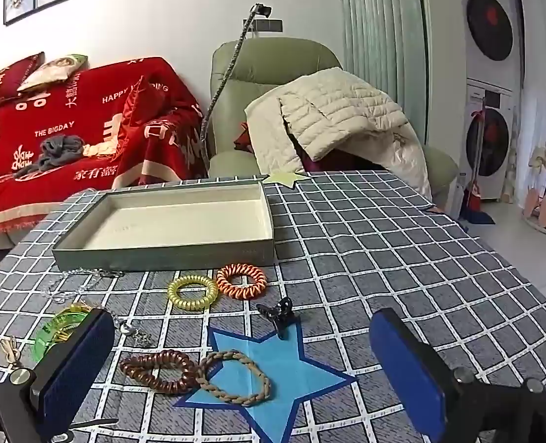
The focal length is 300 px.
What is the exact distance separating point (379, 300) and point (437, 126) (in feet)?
4.595

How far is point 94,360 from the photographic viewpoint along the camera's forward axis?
0.076 m

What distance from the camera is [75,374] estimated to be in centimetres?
6.3

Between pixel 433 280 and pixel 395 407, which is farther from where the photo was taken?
pixel 433 280

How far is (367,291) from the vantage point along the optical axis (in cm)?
31.1

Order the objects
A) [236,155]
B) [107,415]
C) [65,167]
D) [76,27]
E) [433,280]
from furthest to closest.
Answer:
[76,27] → [65,167] → [236,155] → [433,280] → [107,415]

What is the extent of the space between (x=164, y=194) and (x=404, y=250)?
1.343 ft

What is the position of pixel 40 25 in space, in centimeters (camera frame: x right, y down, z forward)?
(-167.0, -149.4, 138.0)

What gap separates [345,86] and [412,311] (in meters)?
0.848

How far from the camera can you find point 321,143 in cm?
81.3

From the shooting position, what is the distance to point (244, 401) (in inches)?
7.61

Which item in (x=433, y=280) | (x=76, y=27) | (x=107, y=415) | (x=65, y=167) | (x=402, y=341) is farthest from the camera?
(x=76, y=27)

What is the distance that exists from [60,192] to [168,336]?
46.75 inches

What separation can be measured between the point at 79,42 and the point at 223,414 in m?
2.341

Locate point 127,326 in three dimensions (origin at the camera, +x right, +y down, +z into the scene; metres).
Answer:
(-0.140, 0.104, 0.259)

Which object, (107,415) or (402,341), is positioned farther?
(107,415)

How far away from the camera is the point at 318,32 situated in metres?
1.773

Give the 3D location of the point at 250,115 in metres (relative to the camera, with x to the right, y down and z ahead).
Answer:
(-0.076, -0.388, 1.059)

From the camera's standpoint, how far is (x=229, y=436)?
0.169m

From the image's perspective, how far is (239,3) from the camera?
162.2 cm

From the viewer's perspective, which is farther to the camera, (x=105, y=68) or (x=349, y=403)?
(x=105, y=68)

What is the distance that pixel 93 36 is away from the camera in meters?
1.535

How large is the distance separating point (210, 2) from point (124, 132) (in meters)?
1.149
